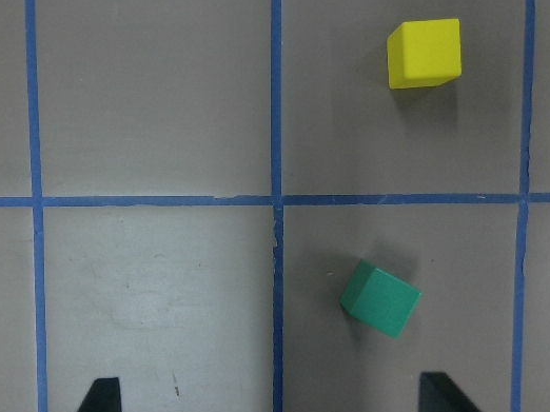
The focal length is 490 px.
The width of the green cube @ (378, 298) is 0.061 m.
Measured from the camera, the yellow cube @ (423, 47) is 0.423 m away.
